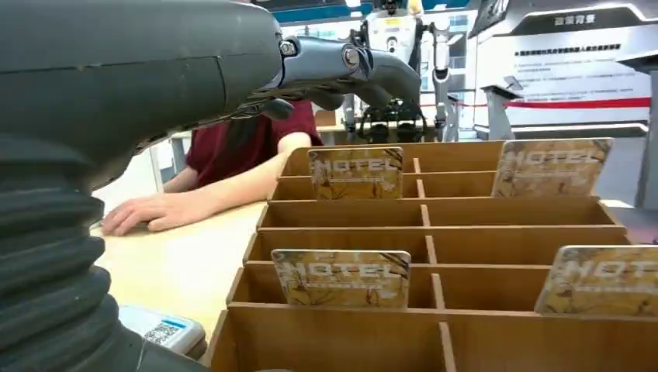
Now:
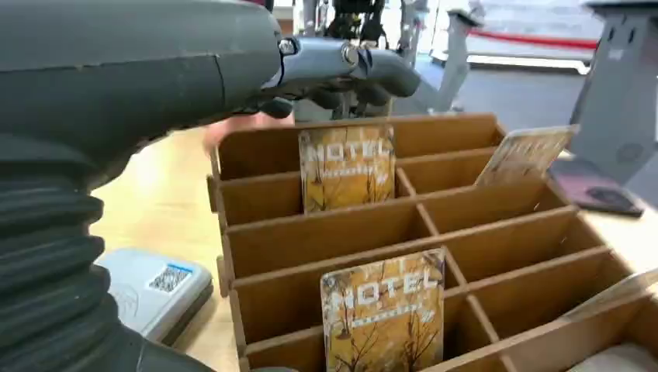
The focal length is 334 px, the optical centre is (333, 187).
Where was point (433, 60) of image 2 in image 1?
[477, 134]
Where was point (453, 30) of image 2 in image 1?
[491, 104]
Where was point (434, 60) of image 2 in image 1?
[477, 134]
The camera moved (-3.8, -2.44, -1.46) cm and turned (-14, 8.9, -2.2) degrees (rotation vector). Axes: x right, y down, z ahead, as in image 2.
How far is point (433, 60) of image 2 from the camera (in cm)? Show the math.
Match in image 1: (477, 134)
Lens distortion: small
Corrected for the turn = (477, 134) rotated by (14, -8.9, 2.2) degrees = (430, 55)
Shift in y = 55 - 60 = -5 px, too small to triangulate
Estimated depth ≈ 376.8 cm
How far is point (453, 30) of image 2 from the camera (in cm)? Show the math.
Match in image 1: (491, 104)
Lens distortion: small
Corrected for the turn = (491, 104) rotated by (14, -8.9, 2.2) degrees = (447, 24)
Shift in x = 447 - 453 = -6 px, too small to triangulate
Estimated depth ≈ 231.2 cm
